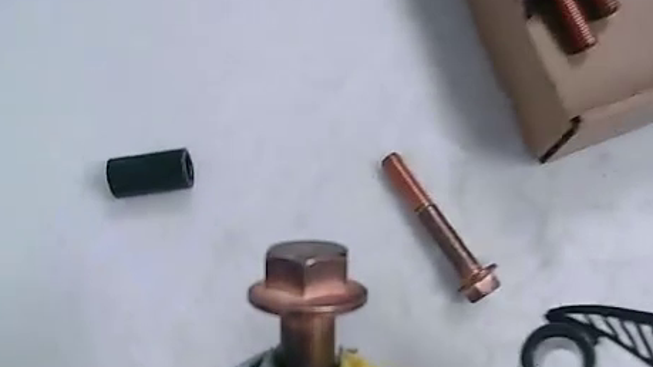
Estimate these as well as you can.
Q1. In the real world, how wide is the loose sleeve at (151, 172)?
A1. approximately 1.7 cm

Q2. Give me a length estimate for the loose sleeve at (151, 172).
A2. approximately 3.5 cm

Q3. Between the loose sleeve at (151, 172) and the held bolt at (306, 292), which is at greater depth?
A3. the loose sleeve

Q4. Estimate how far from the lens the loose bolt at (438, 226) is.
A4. approximately 26.7 cm

